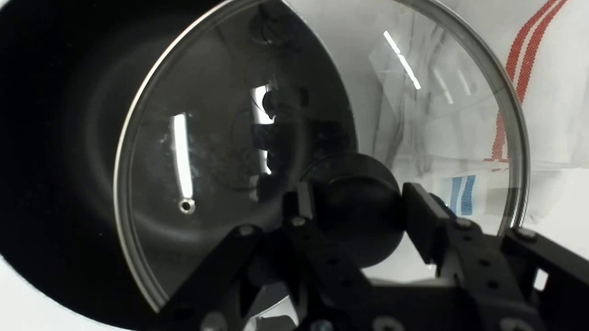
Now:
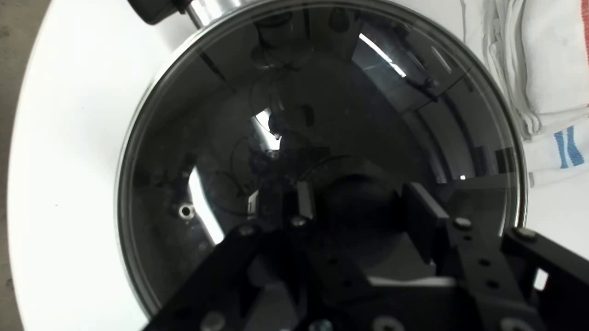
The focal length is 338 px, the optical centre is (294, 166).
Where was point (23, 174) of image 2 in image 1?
out of view
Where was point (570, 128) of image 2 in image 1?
[471, 177]
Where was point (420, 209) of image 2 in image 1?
on the gripper
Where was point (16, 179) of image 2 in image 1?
out of view
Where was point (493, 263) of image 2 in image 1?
on the gripper
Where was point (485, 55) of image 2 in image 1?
[402, 77]
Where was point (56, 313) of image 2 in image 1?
out of view
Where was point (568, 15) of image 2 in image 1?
hidden
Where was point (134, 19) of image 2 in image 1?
out of view
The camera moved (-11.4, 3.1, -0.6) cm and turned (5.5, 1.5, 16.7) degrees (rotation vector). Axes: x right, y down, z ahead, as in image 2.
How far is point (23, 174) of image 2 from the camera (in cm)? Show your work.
In image 1: out of view, so can't triangulate
Depth by eye ≈ 28.3 cm
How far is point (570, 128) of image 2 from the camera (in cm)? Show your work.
In image 1: (471, 177)
Lens distortion: small
Corrected for the turn = (471, 177) rotated by (-5.5, -1.5, -16.7) degrees = (460, 159)
Shift in x = 460 - 570 = -110 px
Pixels from centre = 460 - 294 = 166 px
Depth = (focal length × move right - pixels from centre × move ahead) / shift = (338 × (-11.4) - 166 × (-0.6)) / (-110) = (-3853.2 - (-99.6)) / (-110) = -3753.6 / (-110) = 34.1 cm
